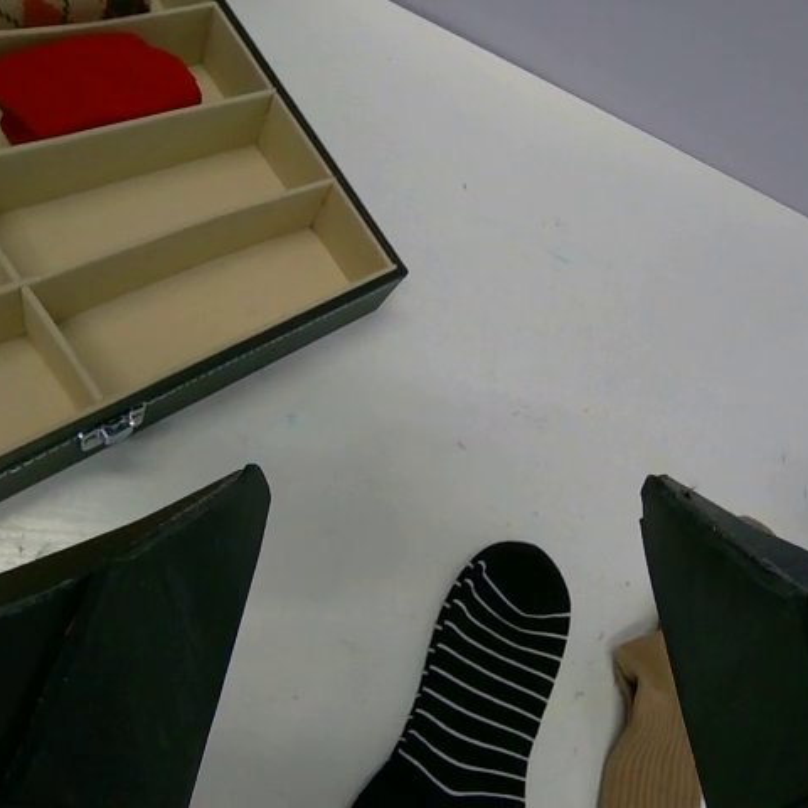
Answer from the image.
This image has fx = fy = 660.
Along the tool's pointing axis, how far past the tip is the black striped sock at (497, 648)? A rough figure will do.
Approximately 0.05 meters.
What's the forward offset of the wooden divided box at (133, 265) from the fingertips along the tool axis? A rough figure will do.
Approximately 0.16 meters.
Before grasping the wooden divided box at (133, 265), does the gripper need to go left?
Yes.
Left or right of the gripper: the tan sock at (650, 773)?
Right.
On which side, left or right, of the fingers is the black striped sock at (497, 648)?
Right.
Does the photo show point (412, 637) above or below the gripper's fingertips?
Below.
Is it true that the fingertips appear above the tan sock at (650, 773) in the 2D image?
Yes.
